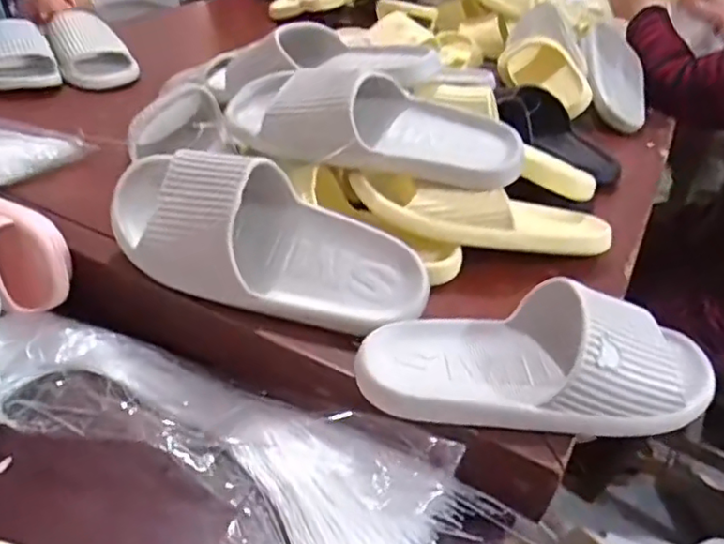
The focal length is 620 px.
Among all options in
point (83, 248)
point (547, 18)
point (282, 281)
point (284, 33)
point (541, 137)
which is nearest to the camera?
point (282, 281)

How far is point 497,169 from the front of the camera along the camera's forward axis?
1.921 feet

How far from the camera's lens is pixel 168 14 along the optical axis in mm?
1447

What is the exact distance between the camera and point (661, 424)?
1.484ft

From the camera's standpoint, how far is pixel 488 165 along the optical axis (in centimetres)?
59.0

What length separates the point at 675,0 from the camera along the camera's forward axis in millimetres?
1276

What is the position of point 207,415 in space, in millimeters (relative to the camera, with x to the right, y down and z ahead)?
(-125, 116, 501)

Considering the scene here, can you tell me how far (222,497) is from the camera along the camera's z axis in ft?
1.50

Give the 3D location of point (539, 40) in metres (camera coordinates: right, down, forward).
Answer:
(0.291, -0.378, 1.013)

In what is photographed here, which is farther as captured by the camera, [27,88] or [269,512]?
[27,88]

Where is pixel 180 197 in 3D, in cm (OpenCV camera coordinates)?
(-15.0, -6.2, 51.2)

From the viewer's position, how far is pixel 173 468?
0.47 m

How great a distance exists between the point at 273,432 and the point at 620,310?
0.940 feet

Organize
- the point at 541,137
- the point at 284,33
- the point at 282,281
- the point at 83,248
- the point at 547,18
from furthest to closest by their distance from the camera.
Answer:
the point at 547,18 > the point at 541,137 > the point at 284,33 > the point at 83,248 > the point at 282,281

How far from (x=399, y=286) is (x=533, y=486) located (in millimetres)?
182

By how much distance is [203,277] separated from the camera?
1.653 feet

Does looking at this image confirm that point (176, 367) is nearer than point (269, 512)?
No

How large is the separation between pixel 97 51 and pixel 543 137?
66.0 centimetres

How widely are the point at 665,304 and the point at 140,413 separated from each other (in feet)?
3.63

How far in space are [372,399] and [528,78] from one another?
2.417ft

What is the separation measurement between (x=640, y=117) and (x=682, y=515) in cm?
91.4

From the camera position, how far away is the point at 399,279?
0.52 m

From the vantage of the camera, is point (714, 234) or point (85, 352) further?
point (714, 234)
